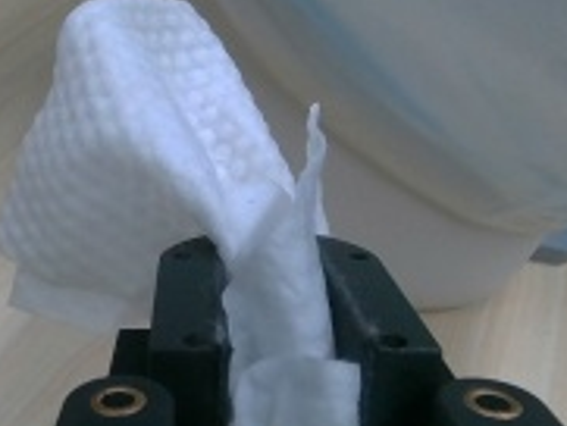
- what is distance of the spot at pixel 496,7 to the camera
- The camera is separated from the spot at pixel 496,7 by 16.6 cm.
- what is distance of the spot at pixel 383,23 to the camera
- The camera is separated from the spot at pixel 383,23 by 17.0 cm.
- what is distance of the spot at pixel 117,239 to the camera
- The camera is separated from the spot at pixel 117,239 by 13.0 cm.
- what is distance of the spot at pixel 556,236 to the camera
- The camera is separated from the spot at pixel 556,236 by 32.2 cm.
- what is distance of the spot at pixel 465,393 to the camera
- The camera is separated from the spot at pixel 465,393 by 7.5 cm.
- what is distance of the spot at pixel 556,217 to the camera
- The camera is separated from the spot at pixel 556,217 by 22.8 cm.
